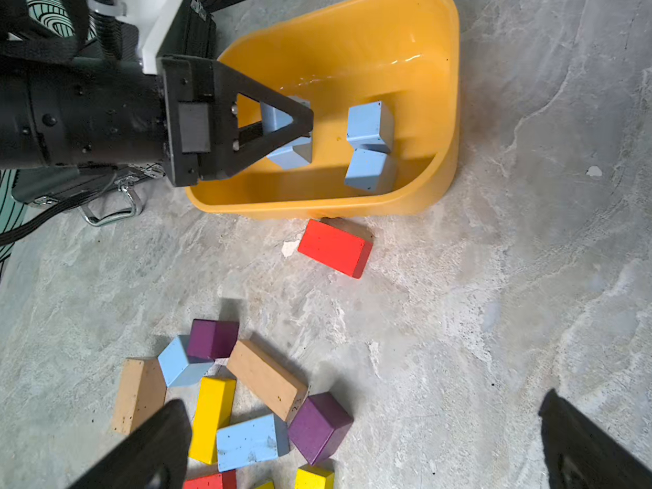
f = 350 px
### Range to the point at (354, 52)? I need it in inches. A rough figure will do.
13 inches

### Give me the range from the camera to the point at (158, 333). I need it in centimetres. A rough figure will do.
39 centimetres

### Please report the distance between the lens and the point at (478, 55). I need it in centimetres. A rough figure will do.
28 centimetres

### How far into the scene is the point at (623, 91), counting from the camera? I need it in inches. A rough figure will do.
9 inches

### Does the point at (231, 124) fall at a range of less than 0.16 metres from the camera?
Nope

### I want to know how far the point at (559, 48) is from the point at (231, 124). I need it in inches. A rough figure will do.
10 inches

